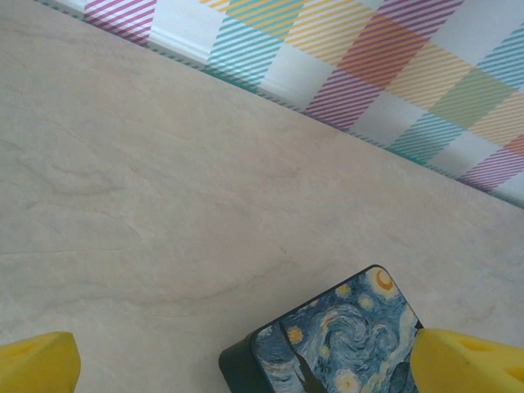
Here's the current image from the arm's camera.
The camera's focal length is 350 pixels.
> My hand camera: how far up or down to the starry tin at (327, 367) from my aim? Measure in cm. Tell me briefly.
Around 15.0 cm down, I think.
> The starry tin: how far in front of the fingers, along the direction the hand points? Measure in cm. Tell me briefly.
The starry tin: 12.3 cm.
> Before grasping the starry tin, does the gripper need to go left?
no
